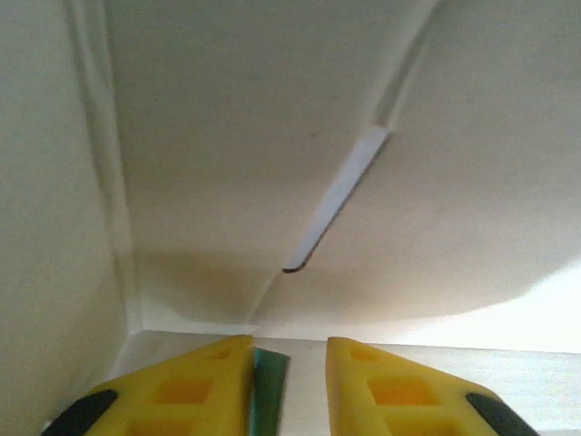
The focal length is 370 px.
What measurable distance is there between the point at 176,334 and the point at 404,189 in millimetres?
68

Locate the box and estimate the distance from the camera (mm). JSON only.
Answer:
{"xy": [228, 132], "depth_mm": 54}

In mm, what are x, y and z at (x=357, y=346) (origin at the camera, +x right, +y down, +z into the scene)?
(15, 29, 83)

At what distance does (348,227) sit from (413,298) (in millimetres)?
35

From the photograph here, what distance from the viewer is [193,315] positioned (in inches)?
3.55

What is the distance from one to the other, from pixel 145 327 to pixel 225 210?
0.154 ft

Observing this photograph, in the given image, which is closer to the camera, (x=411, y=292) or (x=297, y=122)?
(x=297, y=122)

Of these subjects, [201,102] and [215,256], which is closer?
[201,102]

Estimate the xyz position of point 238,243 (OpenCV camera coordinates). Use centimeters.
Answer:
(-1.0, 0.5, 7.1)

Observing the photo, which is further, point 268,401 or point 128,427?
point 268,401

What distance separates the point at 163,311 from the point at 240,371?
0.089 ft

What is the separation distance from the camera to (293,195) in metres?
0.064

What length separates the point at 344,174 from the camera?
2.41 inches

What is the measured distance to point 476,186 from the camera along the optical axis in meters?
0.065

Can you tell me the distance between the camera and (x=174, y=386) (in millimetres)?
70

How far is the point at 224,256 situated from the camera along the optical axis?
74 mm

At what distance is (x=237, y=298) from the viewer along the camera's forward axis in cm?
8.6

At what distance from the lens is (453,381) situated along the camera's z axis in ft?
0.223
